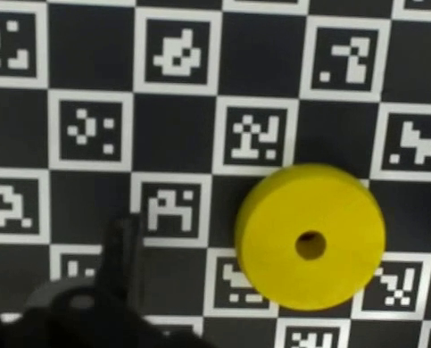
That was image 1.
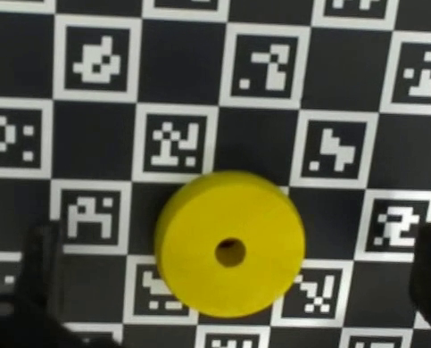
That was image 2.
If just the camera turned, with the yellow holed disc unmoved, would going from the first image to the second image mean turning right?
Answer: Yes.
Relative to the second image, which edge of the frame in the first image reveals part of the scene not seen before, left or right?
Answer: Left.
